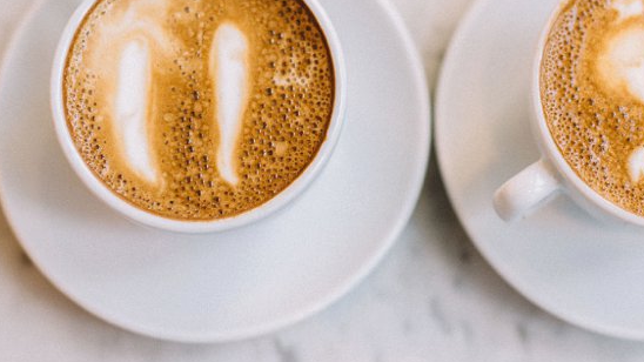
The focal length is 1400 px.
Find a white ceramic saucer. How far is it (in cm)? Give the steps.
Position in the image: (253, 252)
Endpoints: (17, 234), (426, 100)
Size in the image = sqrt((426 - 17)**2 + (234 - 100)**2) = 430 px
Actual size ~ 14.7 cm
Depth = focal length * actual size / size in the image = 1400 * 14.7 / 430 = 47.9 cm
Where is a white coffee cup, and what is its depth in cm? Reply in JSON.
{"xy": [567, 176], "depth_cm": 44.3}
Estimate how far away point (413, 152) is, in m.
0.478
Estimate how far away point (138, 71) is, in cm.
45.6
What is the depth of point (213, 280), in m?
0.476
